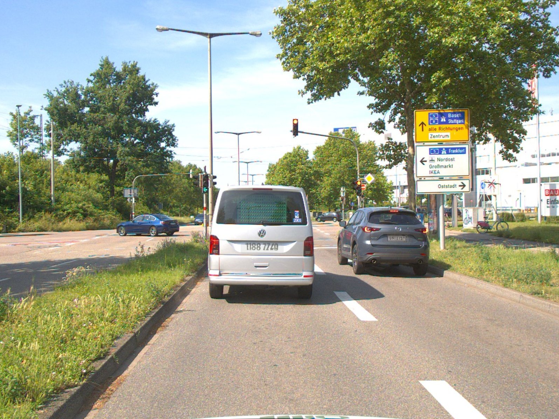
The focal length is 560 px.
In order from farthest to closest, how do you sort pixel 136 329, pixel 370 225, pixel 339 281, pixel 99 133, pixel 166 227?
pixel 99 133, pixel 166 227, pixel 370 225, pixel 339 281, pixel 136 329

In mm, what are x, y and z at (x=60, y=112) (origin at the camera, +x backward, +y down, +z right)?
(-72722, -11981, -28403)

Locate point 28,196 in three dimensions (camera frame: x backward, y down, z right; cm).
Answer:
(-4995, -114, -2232)

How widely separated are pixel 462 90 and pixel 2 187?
4127cm

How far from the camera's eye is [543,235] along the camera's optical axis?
26288 mm

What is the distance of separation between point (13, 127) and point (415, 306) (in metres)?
58.1

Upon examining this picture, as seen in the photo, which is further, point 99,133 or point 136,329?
point 99,133

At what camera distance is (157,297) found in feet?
27.7

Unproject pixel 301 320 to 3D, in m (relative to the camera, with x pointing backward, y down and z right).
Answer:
(-8.04, 1.51, 0.32)

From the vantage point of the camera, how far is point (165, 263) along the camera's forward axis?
42.5 ft

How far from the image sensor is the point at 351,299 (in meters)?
10.0

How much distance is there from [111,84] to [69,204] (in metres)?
27.4

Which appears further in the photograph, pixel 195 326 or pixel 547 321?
pixel 547 321

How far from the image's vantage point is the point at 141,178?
71.3 meters

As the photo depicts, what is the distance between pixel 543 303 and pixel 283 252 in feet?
14.4

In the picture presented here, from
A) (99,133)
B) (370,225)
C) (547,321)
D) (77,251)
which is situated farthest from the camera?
(99,133)

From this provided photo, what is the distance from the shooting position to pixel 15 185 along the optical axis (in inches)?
1989

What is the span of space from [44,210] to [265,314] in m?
47.1

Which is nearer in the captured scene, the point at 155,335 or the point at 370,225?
the point at 155,335

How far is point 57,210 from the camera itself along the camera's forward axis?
52509 millimetres

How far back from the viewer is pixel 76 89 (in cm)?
7282

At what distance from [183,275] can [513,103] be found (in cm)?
1429

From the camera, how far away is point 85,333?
237 inches
